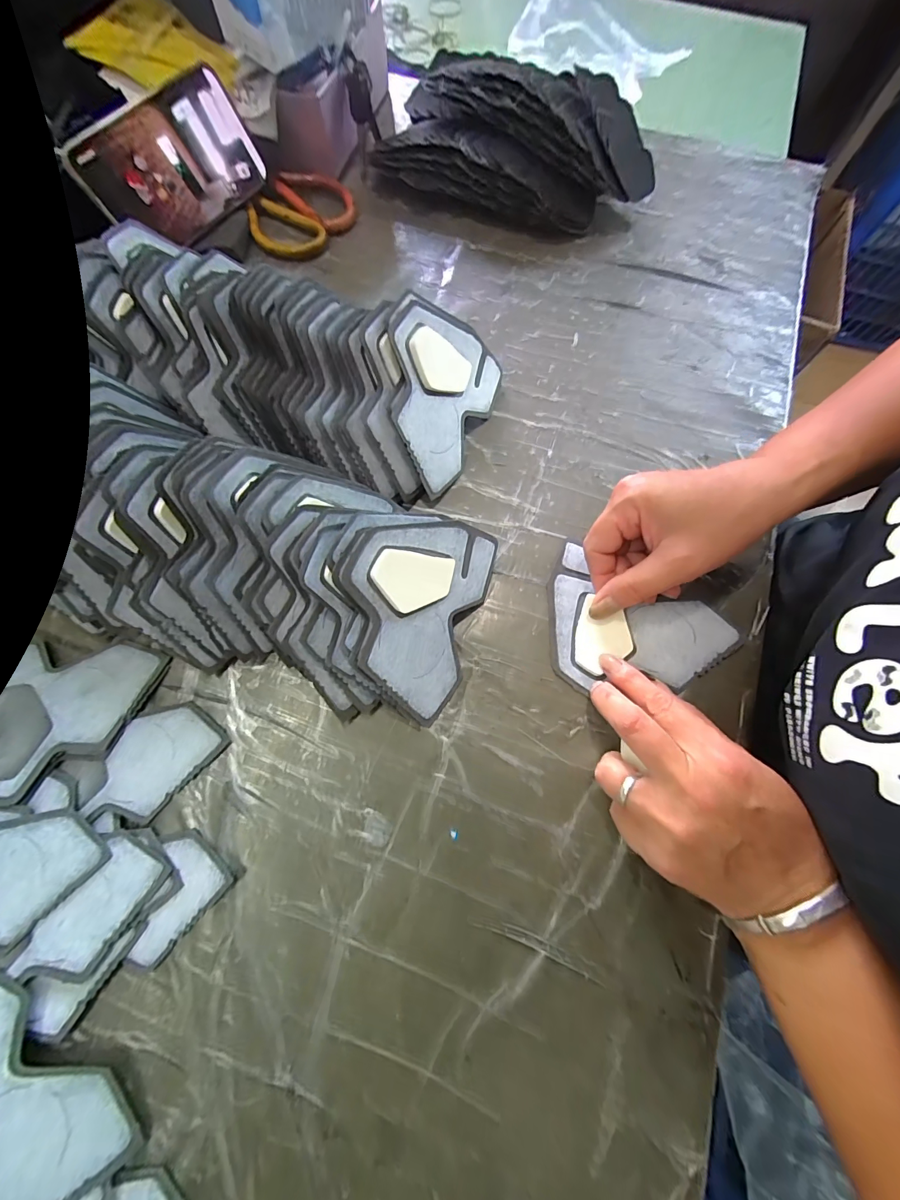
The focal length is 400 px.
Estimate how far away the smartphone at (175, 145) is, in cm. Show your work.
Opposite edges: (98, 207), (242, 120)
Actual span parallel to the image plane ~ 14.3 cm
Span in pixels = sqrt((242 - 98)**2 + (207 - 120)**2) = 168 px
Depth = focal length * actual span / span in pixels = 400 * 14.3 / 168 = 34.0 cm
